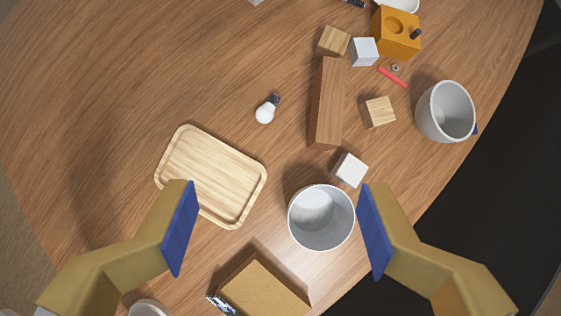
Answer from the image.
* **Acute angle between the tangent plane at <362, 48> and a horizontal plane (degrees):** 0
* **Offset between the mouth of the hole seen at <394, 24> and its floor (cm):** 1.3
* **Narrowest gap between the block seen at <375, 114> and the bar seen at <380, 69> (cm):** 5.2
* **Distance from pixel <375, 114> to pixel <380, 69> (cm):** 10.2
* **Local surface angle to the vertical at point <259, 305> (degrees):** 90
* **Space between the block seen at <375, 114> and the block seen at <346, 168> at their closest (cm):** 5.4
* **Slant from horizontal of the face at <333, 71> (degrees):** 0
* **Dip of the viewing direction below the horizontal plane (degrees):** 86
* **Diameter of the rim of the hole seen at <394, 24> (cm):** 3.6
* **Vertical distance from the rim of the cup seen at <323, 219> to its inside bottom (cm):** 7.7
